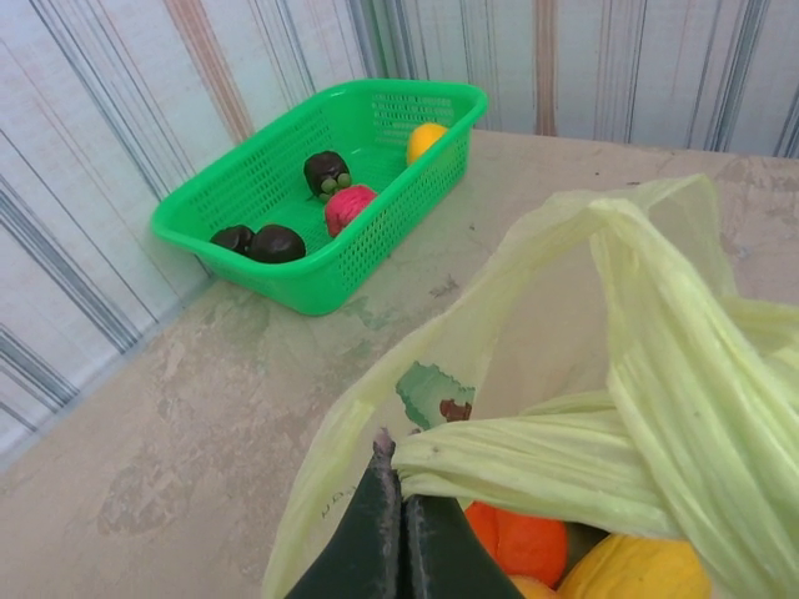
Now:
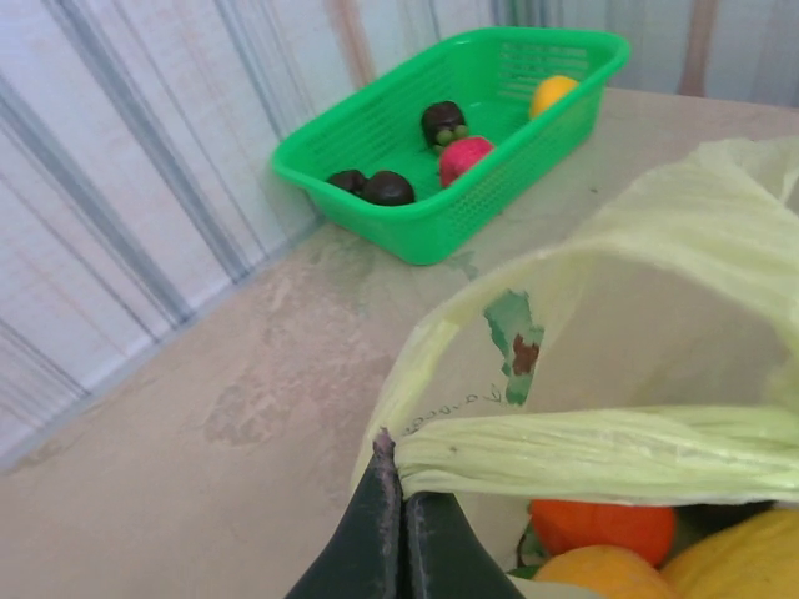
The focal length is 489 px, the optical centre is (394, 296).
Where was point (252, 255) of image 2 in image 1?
[140, 321]
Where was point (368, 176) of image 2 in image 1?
[256, 230]
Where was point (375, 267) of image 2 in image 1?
[271, 321]
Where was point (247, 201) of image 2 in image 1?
[129, 266]
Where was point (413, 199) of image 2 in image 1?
[303, 250]
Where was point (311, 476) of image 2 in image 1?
[222, 553]
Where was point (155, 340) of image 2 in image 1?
[31, 429]
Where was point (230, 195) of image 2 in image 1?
[108, 262]
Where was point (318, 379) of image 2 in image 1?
[222, 447]
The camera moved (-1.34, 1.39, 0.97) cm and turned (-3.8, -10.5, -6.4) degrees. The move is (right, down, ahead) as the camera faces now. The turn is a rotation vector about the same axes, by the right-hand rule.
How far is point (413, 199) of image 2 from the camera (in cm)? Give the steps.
Match in image 1: (303, 250)
Lens distortion: small
With the camera's turn undone = (303, 250) rotated by (3.8, 10.5, 6.4) degrees = (401, 213)
Shift in y = 213 - 199 = 14 px
Pixels from centre = 213 - 296 = -83 px
Depth = (focal length * move down - pixels from centre * move ahead) / shift = (489 * 1.39 - (-83) * 0.97) / 14 = (679.71 - (-80.51)) / 14 = 760.22 / 14 = 54.3 cm
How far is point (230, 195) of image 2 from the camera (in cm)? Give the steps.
Match in image 1: (108, 262)
Lens distortion: small
With the camera's turn undone = (108, 262) rotated by (3.8, 10.5, 6.4) degrees = (222, 209)
Shift in y = 209 - 195 = 14 px
Pixels from centre = 209 - 296 = -87 px
Depth = (focal length * move down - pixels from centre * move ahead) / shift = (489 * 1.39 - (-87) * 0.97) / 14 = (679.71 - (-84.39)) / 14 = 764.1 / 14 = 54.6 cm
